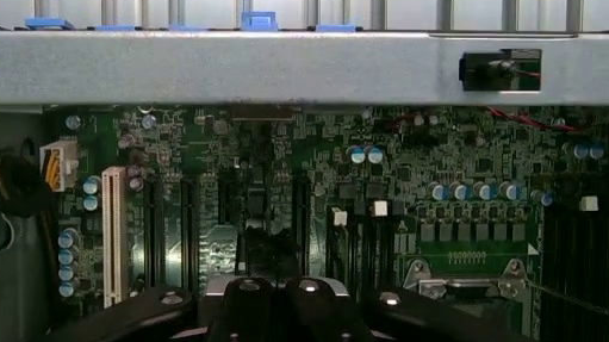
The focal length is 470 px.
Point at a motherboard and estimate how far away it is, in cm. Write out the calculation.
Location: (428, 200)
Endpoints: (58, 215), (542, 222)
Size in the image = sqrt((542 - 58)**2 + (222 - 215)**2) = 484 px
True size ~ 27.3 cm
Depth = focal length * true size / size in the image = 470 * 27.3 / 484 = 26.5 cm
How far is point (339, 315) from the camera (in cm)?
9.5
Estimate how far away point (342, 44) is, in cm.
10.8
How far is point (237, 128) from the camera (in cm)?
26.0
